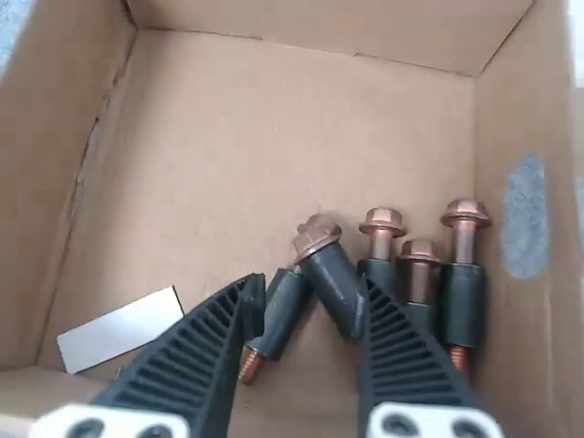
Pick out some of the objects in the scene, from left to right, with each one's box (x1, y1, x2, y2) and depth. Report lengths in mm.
cardboard box: [0, 0, 584, 438]; 195 mm
white rectangular block: [57, 287, 183, 373]; 172 mm
copper bolt with sleeve: [239, 214, 341, 385]; 170 mm
copper bolt with sleeve: [293, 220, 365, 339]; 165 mm
copper bolt with sleeve: [358, 207, 406, 303]; 178 mm
copper bolt with sleeve: [399, 239, 441, 335]; 174 mm
copper bolt with sleeve: [440, 198, 491, 372]; 171 mm

